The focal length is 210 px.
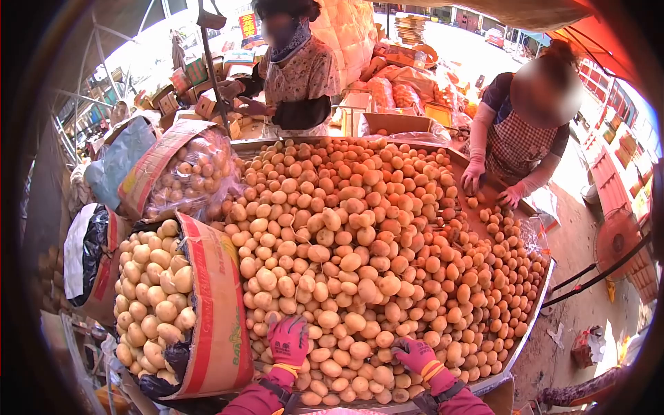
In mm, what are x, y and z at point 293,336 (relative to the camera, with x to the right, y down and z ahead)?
(-113, 275, 405)

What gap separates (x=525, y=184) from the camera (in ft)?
2.183

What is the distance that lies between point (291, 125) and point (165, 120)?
8.476ft

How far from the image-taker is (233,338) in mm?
339

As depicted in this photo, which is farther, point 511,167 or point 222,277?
point 511,167

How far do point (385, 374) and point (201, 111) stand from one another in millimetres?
2985

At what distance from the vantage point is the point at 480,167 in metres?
0.734

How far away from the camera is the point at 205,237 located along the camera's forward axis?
1.258 ft

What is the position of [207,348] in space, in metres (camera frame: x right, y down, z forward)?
(-0.231, 0.230, 0.248)

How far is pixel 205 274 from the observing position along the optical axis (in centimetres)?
31.9

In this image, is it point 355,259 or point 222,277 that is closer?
point 222,277

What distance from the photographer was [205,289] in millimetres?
296

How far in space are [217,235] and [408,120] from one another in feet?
3.409

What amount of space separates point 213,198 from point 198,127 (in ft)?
0.843

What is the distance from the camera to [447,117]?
4.170 feet

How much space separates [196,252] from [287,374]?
0.312 m

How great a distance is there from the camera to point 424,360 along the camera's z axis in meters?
0.357

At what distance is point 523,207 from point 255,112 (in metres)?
1.197

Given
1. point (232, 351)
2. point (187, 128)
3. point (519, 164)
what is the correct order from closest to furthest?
point (232, 351) < point (187, 128) < point (519, 164)

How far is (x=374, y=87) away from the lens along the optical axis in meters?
1.818

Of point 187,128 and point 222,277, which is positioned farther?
point 187,128

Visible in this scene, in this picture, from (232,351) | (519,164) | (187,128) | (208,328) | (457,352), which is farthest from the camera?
(519,164)

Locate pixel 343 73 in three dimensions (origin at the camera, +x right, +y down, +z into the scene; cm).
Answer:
(-0.8, -138.3, 178.8)
